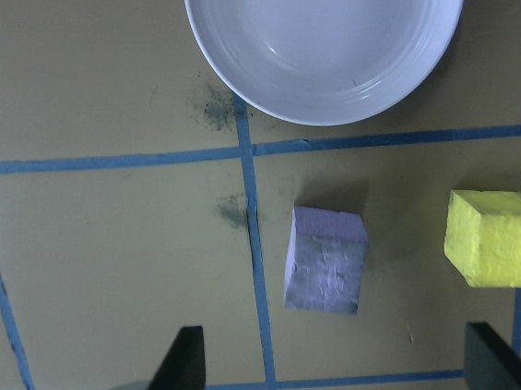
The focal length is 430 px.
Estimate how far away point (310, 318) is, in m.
0.40
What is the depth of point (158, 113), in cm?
34.9
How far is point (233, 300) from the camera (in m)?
0.40
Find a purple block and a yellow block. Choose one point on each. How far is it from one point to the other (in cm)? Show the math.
Purple block: at (328, 242), depth ~ 31.8 cm
Yellow block: at (501, 236), depth ~ 31.6 cm
Offset in the image plane ~ 12.8 cm
Depth offset = 31.8 - 31.6 = 0.2 cm
Total distance = sqrt(offset in the image plane**2 + depth offset**2) = sqrt(12.8**2 + 0.2**2) = 12.8 cm
